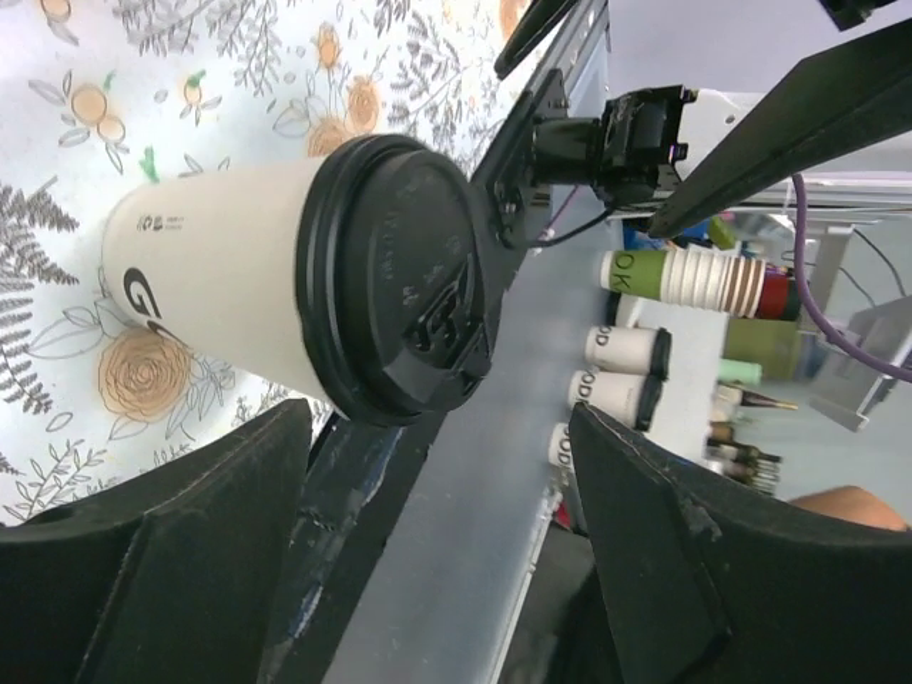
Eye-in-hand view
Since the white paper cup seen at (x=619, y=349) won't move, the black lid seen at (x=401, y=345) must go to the right in the image to meet it.
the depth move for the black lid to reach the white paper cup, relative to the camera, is farther
